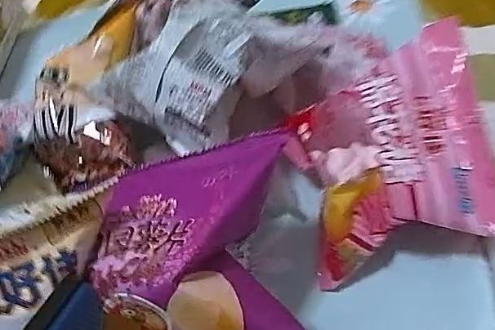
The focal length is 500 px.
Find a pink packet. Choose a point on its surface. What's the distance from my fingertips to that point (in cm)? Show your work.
Where the fingertips would meet: at (309, 280), depth ≈ 12.9 cm
Pink packet: at (399, 147), depth ≈ 24.5 cm
Ahead = object depth − fingertip depth = 24.5 − 12.9 = 11.6 cm
Right of the fingertips ≈ 4.5 cm
Down from the fingertips ≈ -3.4 cm
Distance = √(ahead² + right² + down²) = √(11.6² + 4.5² + (-3.4)²) = 12.9 cm
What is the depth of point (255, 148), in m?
0.230
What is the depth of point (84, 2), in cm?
78.5
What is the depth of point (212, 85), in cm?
25.6
